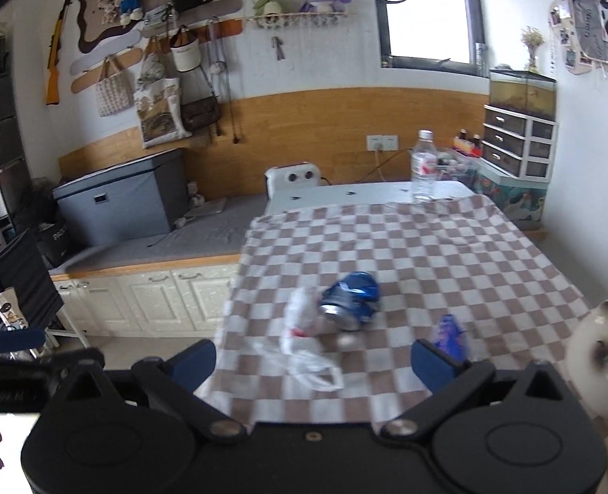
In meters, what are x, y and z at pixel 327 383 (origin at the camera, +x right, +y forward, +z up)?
(0.028, 0.348, -0.169)

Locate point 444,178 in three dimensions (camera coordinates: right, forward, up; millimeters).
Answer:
(619, 1206, 313)

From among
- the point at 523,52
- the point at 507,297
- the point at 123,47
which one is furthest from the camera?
the point at 123,47

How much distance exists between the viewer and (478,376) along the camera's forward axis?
0.07 m

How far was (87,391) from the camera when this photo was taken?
68 millimetres

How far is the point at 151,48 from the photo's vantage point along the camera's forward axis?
3.829ft

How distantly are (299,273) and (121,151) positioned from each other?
1530mm

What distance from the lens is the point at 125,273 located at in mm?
1201

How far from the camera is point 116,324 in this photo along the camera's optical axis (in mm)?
1406

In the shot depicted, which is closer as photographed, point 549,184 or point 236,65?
point 549,184

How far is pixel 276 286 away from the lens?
1.811 ft

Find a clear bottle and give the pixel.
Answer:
(423, 169)

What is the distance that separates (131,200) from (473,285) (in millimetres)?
1390

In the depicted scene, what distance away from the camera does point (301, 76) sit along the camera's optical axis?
4.324 feet

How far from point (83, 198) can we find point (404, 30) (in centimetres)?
188.3

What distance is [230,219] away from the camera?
1368mm

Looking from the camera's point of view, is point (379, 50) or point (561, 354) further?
point (379, 50)

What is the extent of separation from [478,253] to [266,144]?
1.21 m
